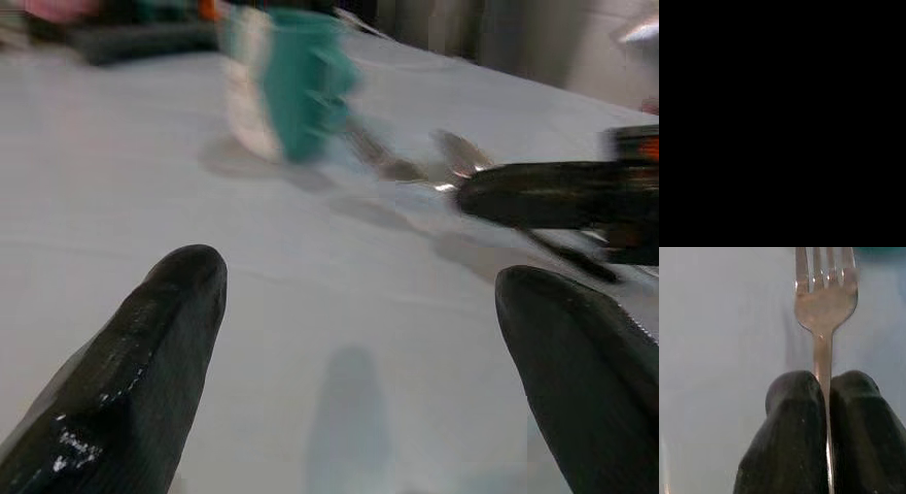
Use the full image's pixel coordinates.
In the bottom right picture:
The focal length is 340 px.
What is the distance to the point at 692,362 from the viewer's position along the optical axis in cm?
16.7

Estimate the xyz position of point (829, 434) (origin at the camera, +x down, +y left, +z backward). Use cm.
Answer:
(1.5, -1.1, -7.9)

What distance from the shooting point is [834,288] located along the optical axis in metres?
0.13

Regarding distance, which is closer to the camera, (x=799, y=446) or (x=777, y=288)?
(x=799, y=446)

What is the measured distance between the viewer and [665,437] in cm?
14.1

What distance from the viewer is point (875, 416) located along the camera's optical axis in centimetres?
7.2

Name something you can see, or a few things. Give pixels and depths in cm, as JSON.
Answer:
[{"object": "fork", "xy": [823, 284], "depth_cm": 13.6}]

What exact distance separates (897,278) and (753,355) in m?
0.09

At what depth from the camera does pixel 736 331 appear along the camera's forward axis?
0.18 m

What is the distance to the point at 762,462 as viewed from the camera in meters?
0.06

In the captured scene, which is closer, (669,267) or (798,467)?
(798,467)

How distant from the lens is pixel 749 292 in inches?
7.82

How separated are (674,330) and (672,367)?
2.8 centimetres

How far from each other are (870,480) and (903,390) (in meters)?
0.08

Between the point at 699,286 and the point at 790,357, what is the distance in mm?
90

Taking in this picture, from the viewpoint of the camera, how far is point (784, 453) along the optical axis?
6.3 cm

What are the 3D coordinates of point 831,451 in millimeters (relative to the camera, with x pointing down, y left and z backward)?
(18, -11, -75)
